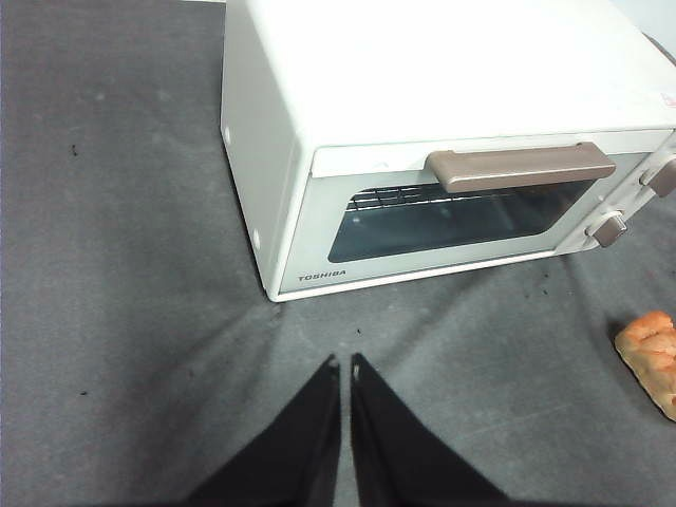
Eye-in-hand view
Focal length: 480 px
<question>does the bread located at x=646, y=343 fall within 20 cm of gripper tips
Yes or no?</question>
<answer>No.</answer>
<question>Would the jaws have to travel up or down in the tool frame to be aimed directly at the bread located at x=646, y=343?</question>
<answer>Down.</answer>
